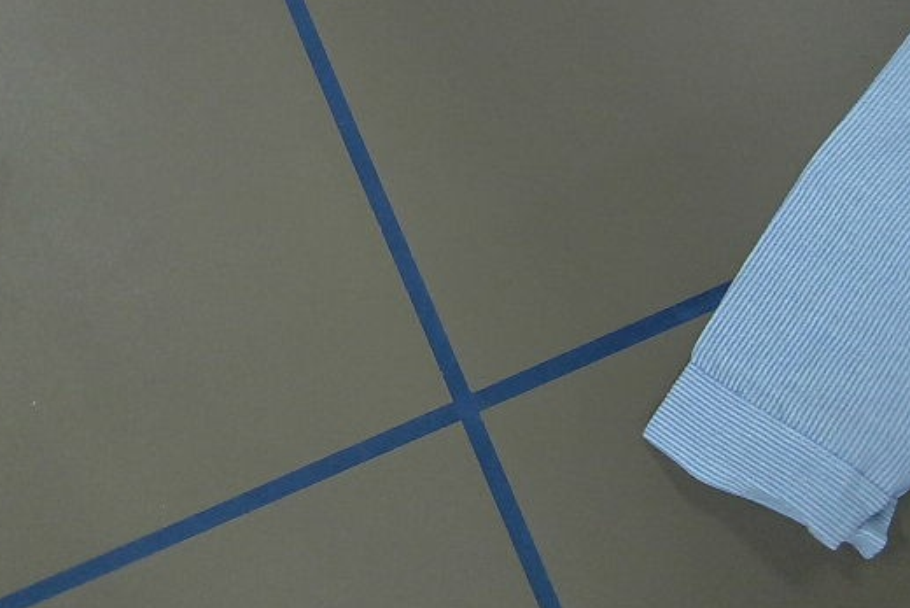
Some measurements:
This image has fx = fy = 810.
How far does the striped hem at 732,445 lie from the point of view of this shot? Answer: About 385 millimeters
From this photo, how wide is the striped hem at 732,445? Answer: About 36 millimeters
